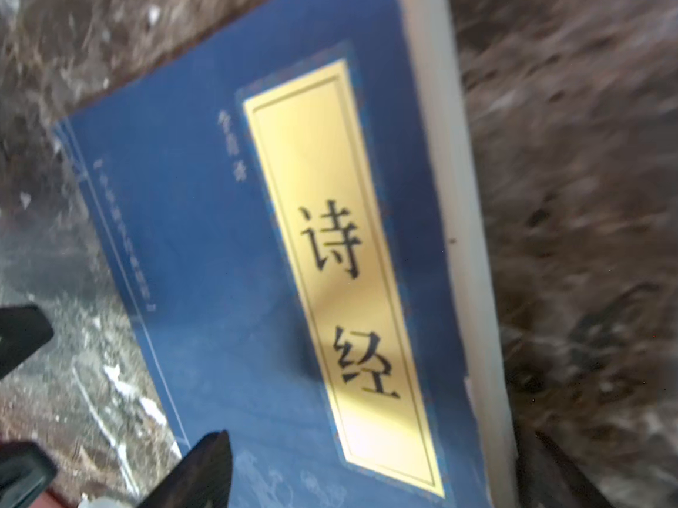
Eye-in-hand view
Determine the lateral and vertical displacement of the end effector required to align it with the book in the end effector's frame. Shift 2.1 cm to the left and 5.8 cm up.
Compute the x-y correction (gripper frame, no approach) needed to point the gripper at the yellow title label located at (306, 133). To line the gripper up with the yellow title label located at (306, 133) in its own frame, it should move 1.2 cm to the left and 6.7 cm up.
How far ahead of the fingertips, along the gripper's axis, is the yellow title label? Looks like 2.2 cm.
